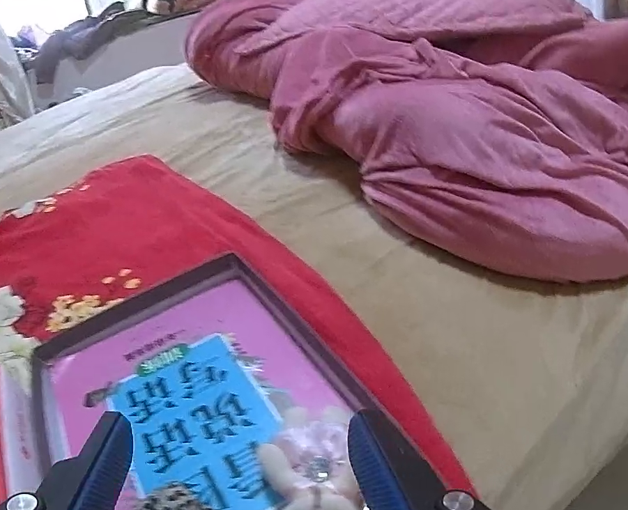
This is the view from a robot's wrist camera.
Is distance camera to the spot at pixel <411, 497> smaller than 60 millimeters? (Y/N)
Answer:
N.
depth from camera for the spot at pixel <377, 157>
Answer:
468 millimeters.
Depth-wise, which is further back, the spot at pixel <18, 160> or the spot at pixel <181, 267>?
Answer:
The spot at pixel <18, 160>.
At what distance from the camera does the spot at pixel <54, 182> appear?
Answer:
767 millimeters.
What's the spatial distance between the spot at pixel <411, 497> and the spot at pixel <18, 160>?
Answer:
1292 millimeters.
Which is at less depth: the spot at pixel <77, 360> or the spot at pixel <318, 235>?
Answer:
The spot at pixel <77, 360>.
